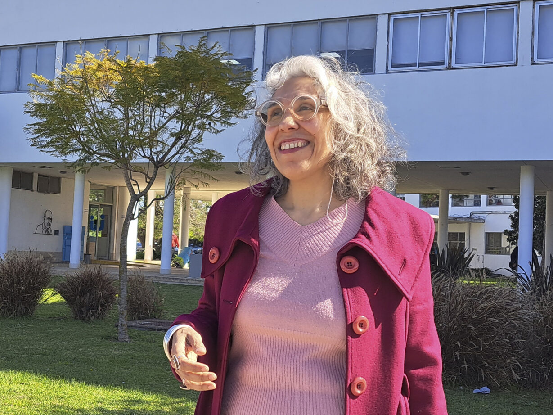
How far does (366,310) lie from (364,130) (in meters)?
0.52

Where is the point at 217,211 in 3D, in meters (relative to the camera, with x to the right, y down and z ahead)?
(-0.16, 0.01, 2.10)

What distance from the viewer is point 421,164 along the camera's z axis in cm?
1905

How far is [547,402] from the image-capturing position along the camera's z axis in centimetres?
712

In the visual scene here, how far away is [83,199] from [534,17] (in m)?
15.1

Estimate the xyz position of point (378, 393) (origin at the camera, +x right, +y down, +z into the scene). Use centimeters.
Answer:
(22, 41, 181)

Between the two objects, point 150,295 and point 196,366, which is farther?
point 150,295

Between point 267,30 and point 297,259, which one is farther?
point 267,30

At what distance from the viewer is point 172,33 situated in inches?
802

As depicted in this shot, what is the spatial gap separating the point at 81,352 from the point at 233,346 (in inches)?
264

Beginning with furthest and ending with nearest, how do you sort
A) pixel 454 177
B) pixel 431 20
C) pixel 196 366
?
pixel 454 177
pixel 431 20
pixel 196 366

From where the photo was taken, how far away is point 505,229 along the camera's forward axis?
133ft

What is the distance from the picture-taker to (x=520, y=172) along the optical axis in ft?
61.3

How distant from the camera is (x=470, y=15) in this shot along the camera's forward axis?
702 inches

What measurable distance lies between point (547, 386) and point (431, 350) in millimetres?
6195

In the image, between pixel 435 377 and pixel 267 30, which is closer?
pixel 435 377

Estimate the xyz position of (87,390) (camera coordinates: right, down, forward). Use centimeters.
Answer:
(-150, 146, 622)

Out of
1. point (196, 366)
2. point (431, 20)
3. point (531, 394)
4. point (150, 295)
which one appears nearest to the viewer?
point (196, 366)

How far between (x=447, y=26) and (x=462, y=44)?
0.52 meters

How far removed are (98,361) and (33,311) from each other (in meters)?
3.86

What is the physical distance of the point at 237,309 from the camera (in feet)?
6.24

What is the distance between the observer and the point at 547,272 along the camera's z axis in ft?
40.6

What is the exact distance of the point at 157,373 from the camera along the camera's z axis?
24.2 ft
